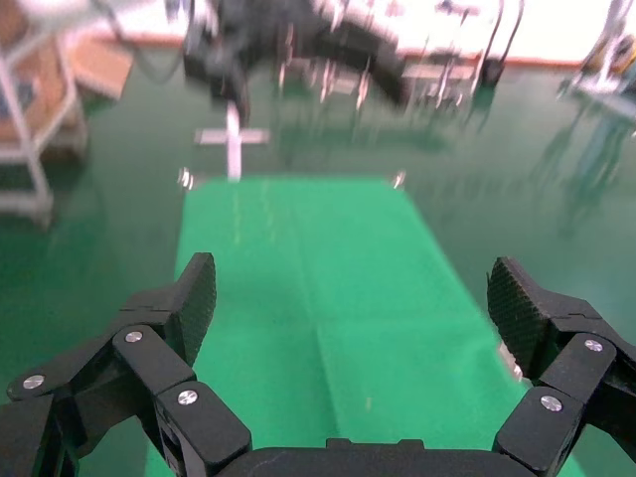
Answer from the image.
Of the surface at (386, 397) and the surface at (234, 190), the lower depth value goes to the surface at (386, 397).
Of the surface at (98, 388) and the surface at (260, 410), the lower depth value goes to the surface at (98, 388).
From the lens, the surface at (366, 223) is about 107.5cm away.
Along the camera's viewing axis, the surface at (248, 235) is 103.5cm out.
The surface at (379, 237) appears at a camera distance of 103.2cm.
